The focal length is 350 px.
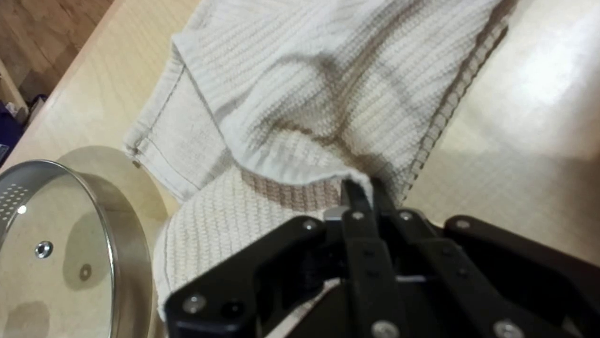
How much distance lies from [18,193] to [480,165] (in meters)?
0.35

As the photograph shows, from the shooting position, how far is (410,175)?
17.1 centimetres

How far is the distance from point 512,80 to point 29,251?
0.38 metres

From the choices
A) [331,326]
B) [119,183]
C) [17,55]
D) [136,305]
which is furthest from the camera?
[17,55]

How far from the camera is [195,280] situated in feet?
0.31

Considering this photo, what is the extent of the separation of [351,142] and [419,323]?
106 mm

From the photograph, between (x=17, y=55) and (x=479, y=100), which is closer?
(x=479, y=100)

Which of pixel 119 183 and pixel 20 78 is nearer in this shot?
pixel 119 183

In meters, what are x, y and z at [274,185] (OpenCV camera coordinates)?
(-0.013, 0.008, 0.175)

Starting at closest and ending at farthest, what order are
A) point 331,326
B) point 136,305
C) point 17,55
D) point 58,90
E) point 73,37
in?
1. point 331,326
2. point 136,305
3. point 58,90
4. point 73,37
5. point 17,55

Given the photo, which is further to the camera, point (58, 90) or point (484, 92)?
point (58, 90)

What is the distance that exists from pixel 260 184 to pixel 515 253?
4.46 inches

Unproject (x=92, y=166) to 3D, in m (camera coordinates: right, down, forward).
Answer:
(-0.173, -0.002, 0.291)

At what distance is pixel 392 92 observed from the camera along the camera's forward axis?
0.17 meters

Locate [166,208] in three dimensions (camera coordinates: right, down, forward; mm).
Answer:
(-96, 28, 250)

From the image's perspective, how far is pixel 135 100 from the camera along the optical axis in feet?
0.93

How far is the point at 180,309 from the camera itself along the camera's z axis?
0.08m

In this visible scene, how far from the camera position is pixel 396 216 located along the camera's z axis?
0.428ft

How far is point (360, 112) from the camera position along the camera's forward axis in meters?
0.17

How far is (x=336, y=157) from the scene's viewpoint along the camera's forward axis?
0.17m

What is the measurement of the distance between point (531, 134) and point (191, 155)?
0.19 meters

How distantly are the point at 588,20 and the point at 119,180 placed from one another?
30.8cm

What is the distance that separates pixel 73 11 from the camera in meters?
1.73
